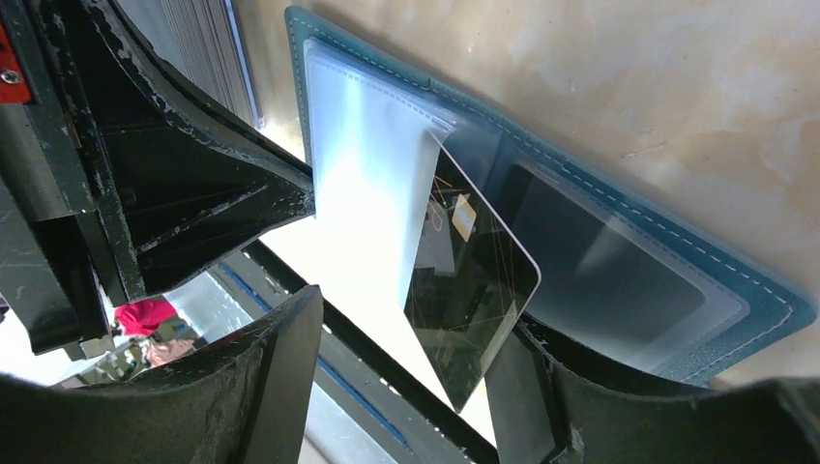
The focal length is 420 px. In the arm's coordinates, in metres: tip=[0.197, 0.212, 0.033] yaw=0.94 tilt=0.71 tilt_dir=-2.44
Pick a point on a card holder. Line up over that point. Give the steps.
Card holder: pixel (745, 300)
Where the gripper would land: (413, 279)
Gap right in the picture ~ 0.085 m
Gap up in the picture ~ 0.041 m (as if seen from straight overhead; perspective puts the point's pixel below the landing spot)
Picture right, in the arm's axes = (cos(yaw), sin(yaw)) = (cos(0.94), sin(0.94)) = (0.590, 0.808)
Picture up, in the arm's axes = (-sin(yaw), cos(yaw)) = (-0.808, 0.590)
Move = gap right * picture right + gap up * picture up = 0.085 * (0.590, 0.808) + 0.041 * (-0.808, 0.590) = (0.017, 0.093) m
New position = tip + move = (0.197, 0.212) + (0.017, 0.093) = (0.214, 0.305) m
Length of the move = sqrt(0.017**2 + 0.093**2) = 0.095 m
Lined up already (within 0.02 m)? 0.095 >= 0.02, so no
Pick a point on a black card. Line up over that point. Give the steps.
Black card: pixel (474, 289)
Where the gripper would land: (413, 279)
Gap right in the picture ~ 0.028 m
Gap up in the picture ~ 0.022 m (as if seen from straight overhead; perspective puts the point's pixel below the landing spot)
Picture right, in the arm's axes = (cos(yaw), sin(yaw)) = (cos(0.94), sin(0.94)) = (0.590, 0.808)
Picture up, in the arm's axes = (-sin(yaw), cos(yaw)) = (-0.808, 0.590)
Move = gap right * picture right + gap up * picture up = 0.028 * (0.590, 0.808) + 0.022 * (-0.808, 0.590) = (-0.001, 0.036) m
New position = tip + move = (0.197, 0.212) + (-0.001, 0.036) = (0.196, 0.248) m
Length of the move = sqrt((-0.001)**2 + 0.036**2) = 0.036 m
Lined up already (within 0.02 m)? 0.036 >= 0.02, so no
